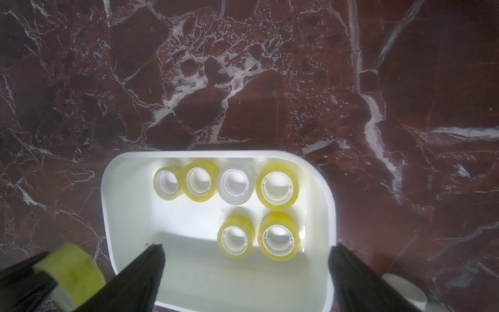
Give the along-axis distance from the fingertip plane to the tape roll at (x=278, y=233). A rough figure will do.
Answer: 93 mm.
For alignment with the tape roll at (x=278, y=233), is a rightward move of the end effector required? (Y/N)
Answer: Y.
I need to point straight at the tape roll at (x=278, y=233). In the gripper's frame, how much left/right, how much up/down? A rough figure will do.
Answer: Right by 40 mm and down by 94 mm.
